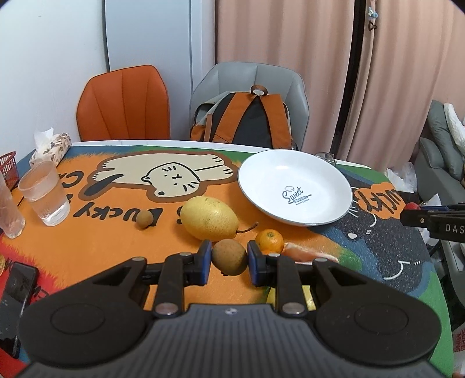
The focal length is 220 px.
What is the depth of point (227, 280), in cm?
26.5
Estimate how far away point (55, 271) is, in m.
0.242
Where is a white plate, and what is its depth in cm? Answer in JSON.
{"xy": [298, 188], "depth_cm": 39.9}
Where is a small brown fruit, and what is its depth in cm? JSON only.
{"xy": [228, 253], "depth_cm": 14.2}
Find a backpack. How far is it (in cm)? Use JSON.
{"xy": [247, 118], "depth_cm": 72.1}
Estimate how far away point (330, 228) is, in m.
0.333
